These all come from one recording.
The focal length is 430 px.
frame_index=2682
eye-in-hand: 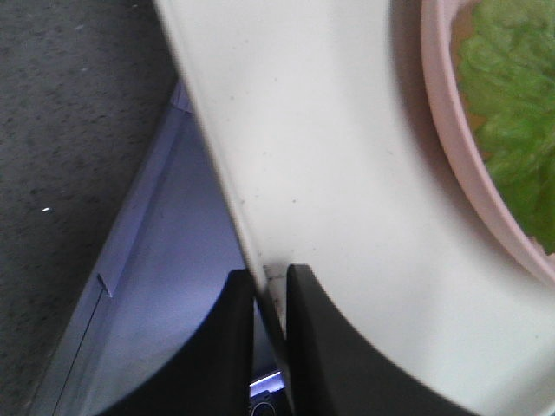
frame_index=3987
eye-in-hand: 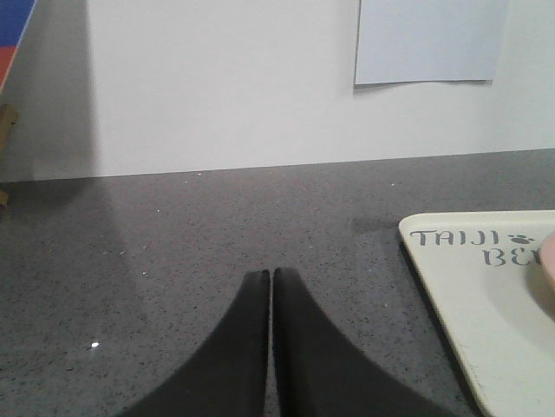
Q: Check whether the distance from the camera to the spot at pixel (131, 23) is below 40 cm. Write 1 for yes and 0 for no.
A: 0
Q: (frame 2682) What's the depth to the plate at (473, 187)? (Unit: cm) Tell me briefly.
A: Roughly 15.2 cm from the viewpoint.
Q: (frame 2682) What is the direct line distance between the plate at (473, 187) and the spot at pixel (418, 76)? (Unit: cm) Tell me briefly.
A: My estimate is 4.5 cm.
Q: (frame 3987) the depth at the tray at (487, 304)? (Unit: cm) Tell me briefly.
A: It's 31.3 cm away.
